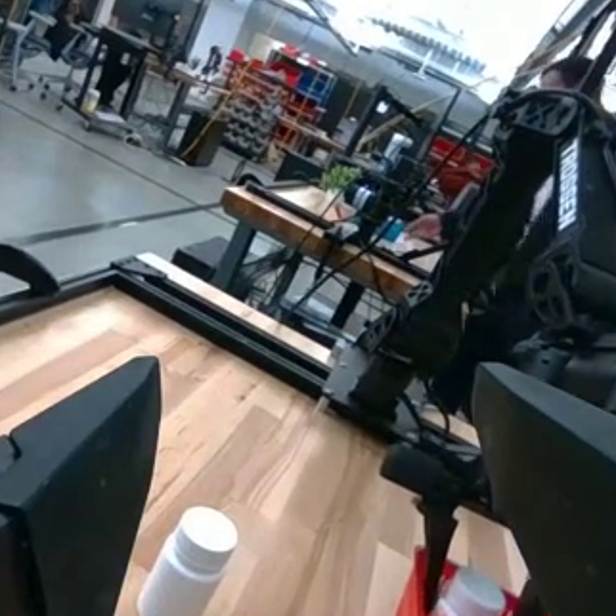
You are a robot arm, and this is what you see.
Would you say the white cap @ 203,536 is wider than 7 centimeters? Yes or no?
no

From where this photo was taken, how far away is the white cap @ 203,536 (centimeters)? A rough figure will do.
36 centimeters

